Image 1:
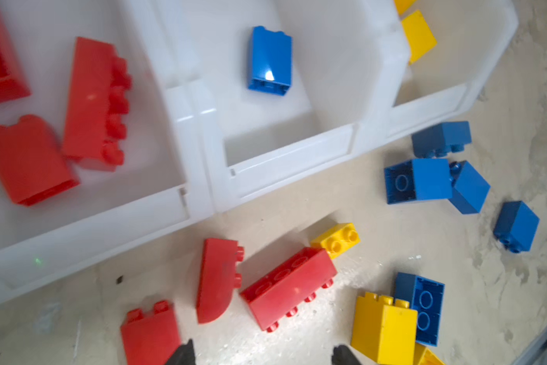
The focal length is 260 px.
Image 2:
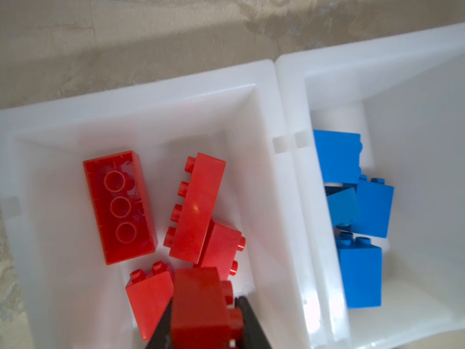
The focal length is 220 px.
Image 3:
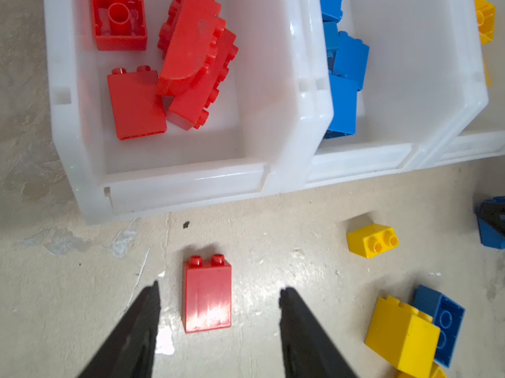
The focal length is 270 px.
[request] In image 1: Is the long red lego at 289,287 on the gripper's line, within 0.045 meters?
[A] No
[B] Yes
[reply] [B]
